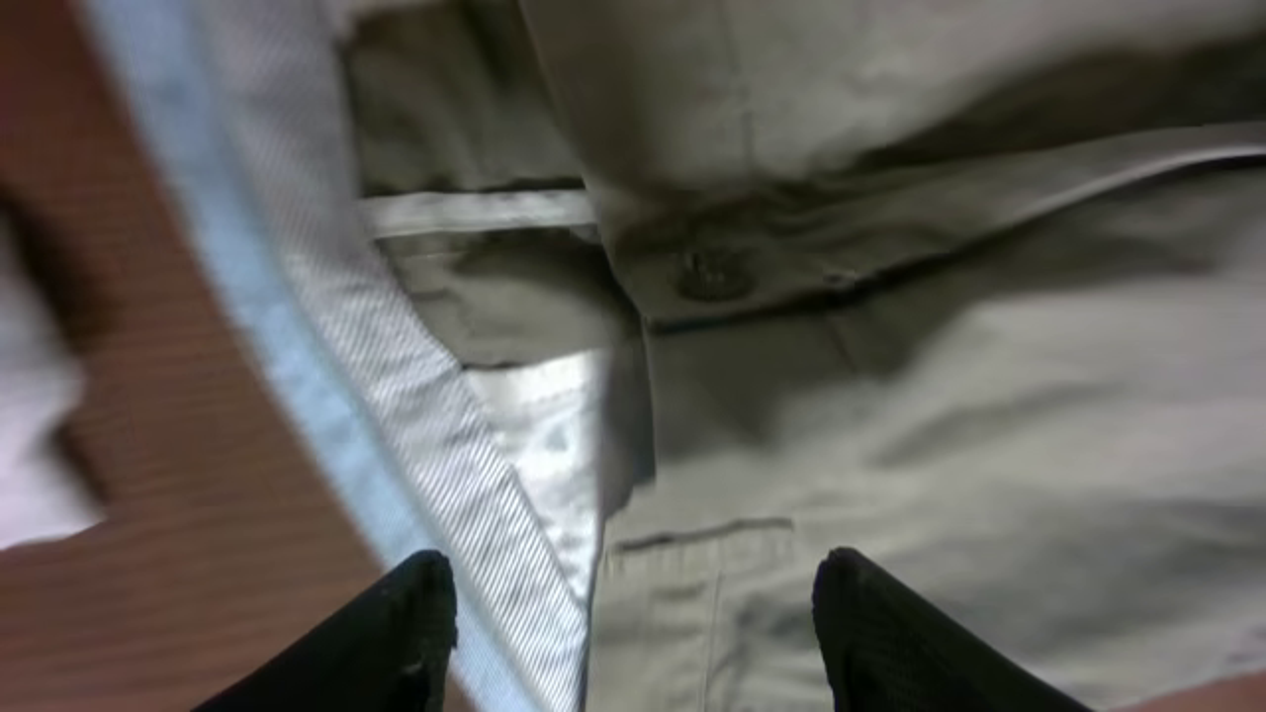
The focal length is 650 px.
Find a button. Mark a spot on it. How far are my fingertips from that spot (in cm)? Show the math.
Where the fingertips would meet: pixel (632, 583), depth ≈ 9.5 cm
Button: pixel (715, 277), depth ≈ 15.2 cm
Forward = object depth - fingertip depth = 15.2 - 9.5 = 5.7 cm
Right of the fingertips ≈ 1.9 cm
Down from the fingertips ≈ -5.2 cm
Straight-line distance = sqrt(forward^2 + right^2 + down^2) = sqrt(5.7^2 + 1.9^2 + (-5.2)^2) = 7.9 cm
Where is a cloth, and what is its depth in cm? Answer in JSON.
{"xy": [50, 511], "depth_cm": 14.0}
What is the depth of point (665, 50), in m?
0.134
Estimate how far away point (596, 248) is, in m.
0.147
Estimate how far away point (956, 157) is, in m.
0.153
